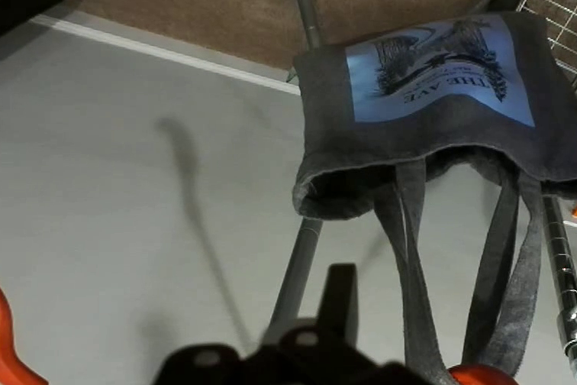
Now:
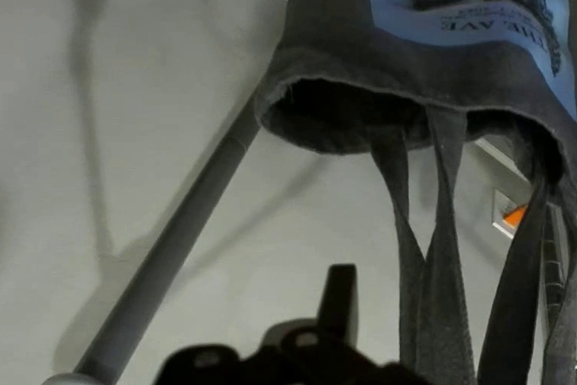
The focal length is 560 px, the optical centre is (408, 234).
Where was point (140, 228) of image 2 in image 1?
[265, 315]
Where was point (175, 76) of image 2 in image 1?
[260, 196]
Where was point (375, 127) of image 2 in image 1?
[375, 189]
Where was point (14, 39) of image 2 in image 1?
[147, 212]
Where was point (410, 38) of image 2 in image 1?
[382, 120]
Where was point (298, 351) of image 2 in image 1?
on the gripper
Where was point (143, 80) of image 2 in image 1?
[238, 208]
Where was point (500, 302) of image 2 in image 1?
[480, 276]
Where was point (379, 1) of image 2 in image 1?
[359, 100]
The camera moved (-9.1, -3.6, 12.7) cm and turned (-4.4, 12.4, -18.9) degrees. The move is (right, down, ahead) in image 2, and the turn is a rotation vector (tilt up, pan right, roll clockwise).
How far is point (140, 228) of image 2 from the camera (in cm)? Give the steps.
In image 1: (265, 315)
Lens distortion: small
With the camera's turn undone = (265, 315) rotated by (4.4, -12.4, 18.9) degrees = (116, 202)
Disparity in y = 202 - 228 = -26 px
Pixels from centre = 202 - 234 = -32 px
Depth = (focal length · move down - pixels from centre · move ahead) / disparity = (560 · (-3.6) - (-32) · 12.7) / (-26) = (-2016 - (-406.4)) / (-26) = -1609.6 / (-26) = 61.9 cm
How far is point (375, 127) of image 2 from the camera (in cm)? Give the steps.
In image 1: (375, 189)
Lens distortion: small
With the camera's turn undone = (375, 189) rotated by (4.4, -12.4, 18.9) degrees = (276, 115)
Disparity in x = 276 - 375 = -99 px
Pixels from centre = 276 - 408 = -132 px
Depth = (focal length · move right - pixels from centre · move ahead) / disparity = (560 · (-9.1) - (-132) · 12.7) / (-99) = (-5096 - (-1676.4)) / (-99) = -3419.6 / (-99) = 34.5 cm
